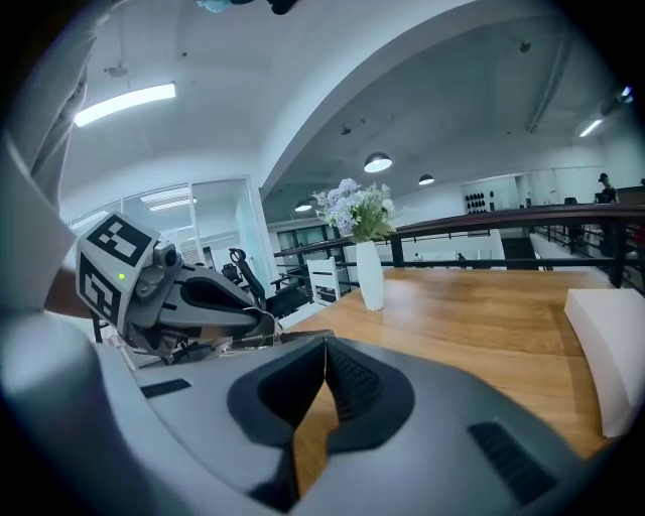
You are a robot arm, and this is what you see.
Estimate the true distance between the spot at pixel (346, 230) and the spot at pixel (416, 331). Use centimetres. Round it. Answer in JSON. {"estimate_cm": 29}
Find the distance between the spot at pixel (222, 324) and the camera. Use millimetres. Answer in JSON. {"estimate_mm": 128}
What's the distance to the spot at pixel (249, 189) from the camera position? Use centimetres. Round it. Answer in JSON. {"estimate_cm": 215}
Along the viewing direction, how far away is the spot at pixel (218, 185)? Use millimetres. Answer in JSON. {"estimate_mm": 2024}
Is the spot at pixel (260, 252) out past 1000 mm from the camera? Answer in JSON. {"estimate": true}
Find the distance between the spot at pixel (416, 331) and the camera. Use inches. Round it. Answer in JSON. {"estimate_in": 12}
